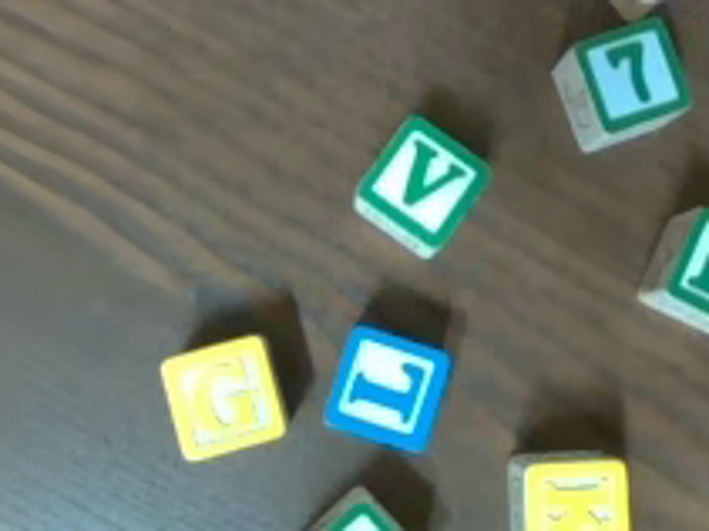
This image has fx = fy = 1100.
please estimate depth for the point at (559, 317)
Measure in metres. Answer in JSON.
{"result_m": 0.350}
What depth does the camera see the point at (421, 280) at? Measure in metres. Answer in JSON.
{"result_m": 0.350}
How far away does the point at (253, 391) sit from the point where this was shot? Measure in metres. Answer in JSON.
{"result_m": 0.317}
